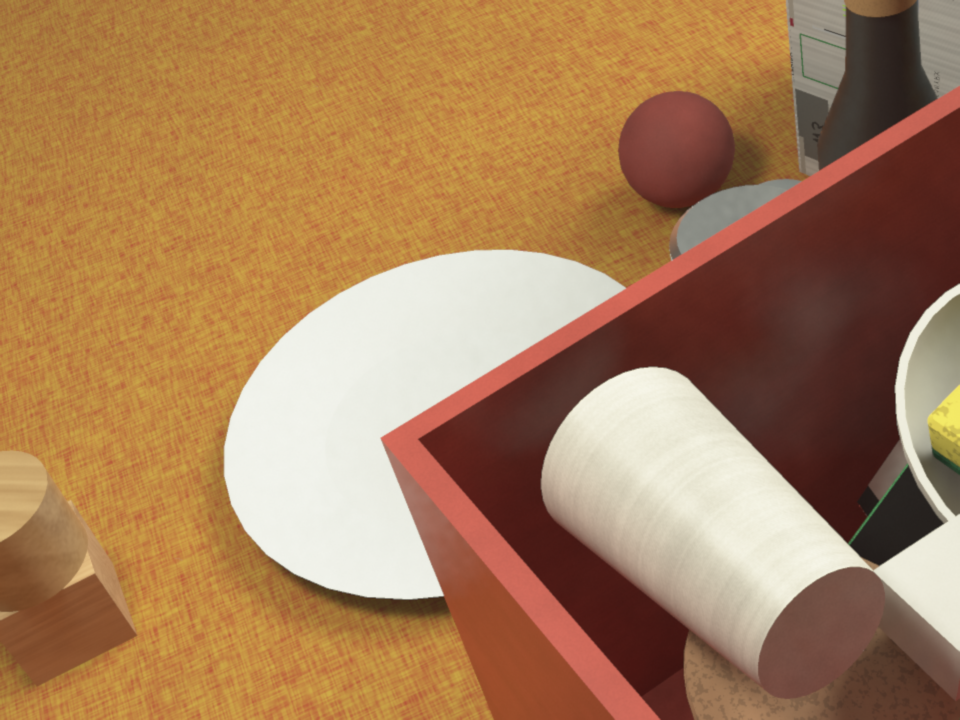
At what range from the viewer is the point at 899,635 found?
0.455 m

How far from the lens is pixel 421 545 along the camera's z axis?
2.350 ft

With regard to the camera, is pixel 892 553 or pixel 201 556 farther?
pixel 201 556

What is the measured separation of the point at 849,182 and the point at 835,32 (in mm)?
276

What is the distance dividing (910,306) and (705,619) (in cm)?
21.6

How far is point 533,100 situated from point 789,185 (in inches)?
10.43

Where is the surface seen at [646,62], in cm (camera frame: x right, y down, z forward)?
(11.3, -20.1, 97.7)

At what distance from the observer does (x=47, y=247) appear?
97.8cm

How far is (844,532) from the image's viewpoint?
0.653 metres

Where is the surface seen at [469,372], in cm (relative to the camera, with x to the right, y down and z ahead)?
(-0.6, 0.7, 80.0)

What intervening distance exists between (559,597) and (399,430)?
4.89 inches

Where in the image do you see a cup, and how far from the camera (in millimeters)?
(711, 531), 425 millimeters

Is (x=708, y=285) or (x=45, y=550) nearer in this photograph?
(x=708, y=285)

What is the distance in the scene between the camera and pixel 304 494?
0.756 m

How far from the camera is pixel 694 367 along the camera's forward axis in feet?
1.741

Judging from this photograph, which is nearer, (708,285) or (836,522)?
(708,285)

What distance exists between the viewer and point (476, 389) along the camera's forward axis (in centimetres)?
48.4

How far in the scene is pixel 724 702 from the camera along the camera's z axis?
0.459m
